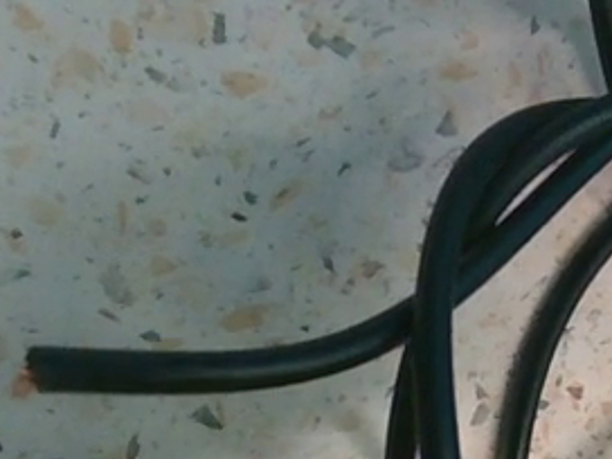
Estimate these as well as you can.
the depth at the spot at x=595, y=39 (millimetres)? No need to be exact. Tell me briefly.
100 millimetres, roughly.
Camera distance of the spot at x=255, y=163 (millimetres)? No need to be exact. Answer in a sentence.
I'd estimate 96 millimetres.
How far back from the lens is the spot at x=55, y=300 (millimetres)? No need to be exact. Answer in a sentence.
It's roughly 95 millimetres from the lens.
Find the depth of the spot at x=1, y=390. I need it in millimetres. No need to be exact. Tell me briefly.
Estimated at 96 millimetres.
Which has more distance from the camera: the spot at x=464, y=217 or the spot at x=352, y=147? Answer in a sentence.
I'd go with the spot at x=352, y=147.
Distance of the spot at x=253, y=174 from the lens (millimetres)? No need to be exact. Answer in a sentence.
The spot at x=253, y=174 sits about 96 millimetres away.
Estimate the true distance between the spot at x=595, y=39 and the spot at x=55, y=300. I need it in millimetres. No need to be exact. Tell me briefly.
Roughly 67 millimetres.
